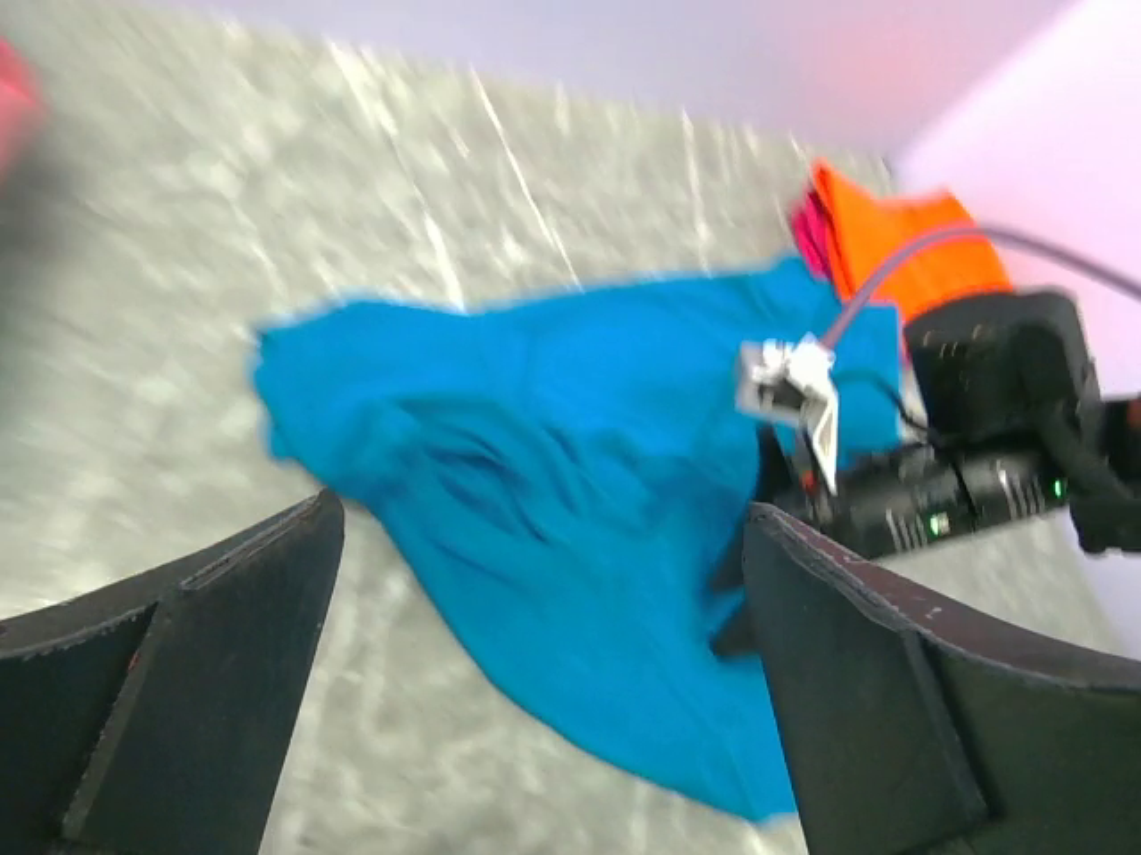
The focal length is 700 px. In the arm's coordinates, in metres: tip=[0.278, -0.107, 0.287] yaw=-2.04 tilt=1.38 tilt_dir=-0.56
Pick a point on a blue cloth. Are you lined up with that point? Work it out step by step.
Blue cloth: at (553, 453)
Where the gripper would land if lowered vertically: (326, 677)
Gap right in the picture ≈ 0.123 m
Gap up in the picture ≈ 0.155 m
Picture right, in the arm's axes = (cos(yaw), sin(yaw)) = (cos(-2.04), sin(-2.04)) = (-0.452, -0.892)
Picture up, in the arm's axes = (-sin(yaw), cos(yaw)) = (0.892, -0.452)
Move = gap right × picture right + gap up × picture up = 0.123 × (-0.452, -0.892) + 0.155 × (0.892, -0.452) = (0.083, -0.180) m
New position = tip + move = (0.278, -0.107) + (0.083, -0.180) = (0.361, -0.287) m
Distance to move = √(0.083² + (-0.180)²) = 0.198 m
Lined up (within 0.02 m)? 0.198 ≥ 0.02, so no
